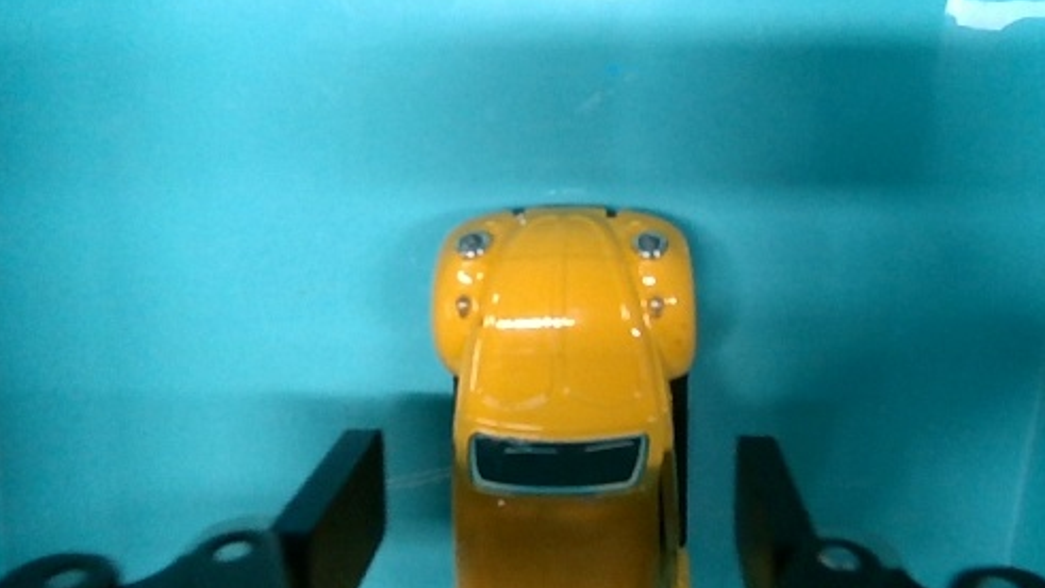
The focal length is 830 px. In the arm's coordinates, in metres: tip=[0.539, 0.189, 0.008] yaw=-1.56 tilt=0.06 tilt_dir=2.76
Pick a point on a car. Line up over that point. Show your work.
Car: at (562, 456)
Where the gripper would land: (559, 500)
Offset right in the picture ≈ 0.003 m
Offset up in the picture ≈ 0.022 m
Picture right, in the arm's axes = (cos(yaw), sin(yaw)) = (cos(-1.56), sin(-1.56)) = (0.011, -1.000)
Picture up, in the arm's axes = (-sin(yaw), cos(yaw)) = (1.000, 0.011)
Move = offset right · picture right + offset up · picture up = 0.003 · (0.011, -1.000) + 0.022 · (1.000, 0.011) = (0.022, -0.003) m
Target = tip + move = (0.539, 0.189) + (0.022, -0.003) = (0.561, 0.186) m
Distance to move = √(0.022² + (-0.003)²) = 0.022 m
Lined up already (within 0.02 m)? 0.022 ≥ 0.02, so no
